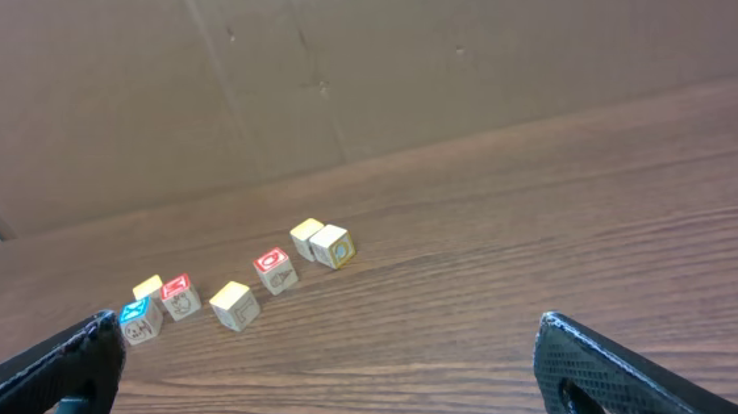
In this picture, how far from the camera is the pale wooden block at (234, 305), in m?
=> 0.39
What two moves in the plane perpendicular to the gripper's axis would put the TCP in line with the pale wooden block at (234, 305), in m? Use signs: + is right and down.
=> -0.08, 0.19
